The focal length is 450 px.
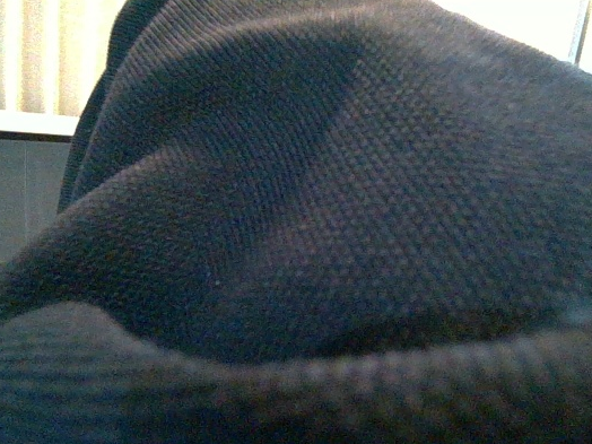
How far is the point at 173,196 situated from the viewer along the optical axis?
0.068 metres

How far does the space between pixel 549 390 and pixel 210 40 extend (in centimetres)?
6.8

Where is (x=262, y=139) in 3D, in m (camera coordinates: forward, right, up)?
(0.067, -0.005, 0.012)

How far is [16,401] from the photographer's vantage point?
63mm

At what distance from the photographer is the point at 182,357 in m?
0.063

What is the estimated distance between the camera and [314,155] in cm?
6.4

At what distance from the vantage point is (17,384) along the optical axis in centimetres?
6.4

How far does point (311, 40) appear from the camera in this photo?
0.216 feet

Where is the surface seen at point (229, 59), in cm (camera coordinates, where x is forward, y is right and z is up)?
(6.9, -1.0, 2.5)

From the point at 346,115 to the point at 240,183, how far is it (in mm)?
18

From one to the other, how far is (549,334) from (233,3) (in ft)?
0.230

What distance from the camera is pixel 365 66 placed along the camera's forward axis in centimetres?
6.3

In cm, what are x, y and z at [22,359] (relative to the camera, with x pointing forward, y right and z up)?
(6.6, -4.0, -2.0)

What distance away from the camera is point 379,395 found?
54 millimetres

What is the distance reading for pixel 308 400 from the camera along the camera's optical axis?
0.178ft

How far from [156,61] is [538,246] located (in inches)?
2.56
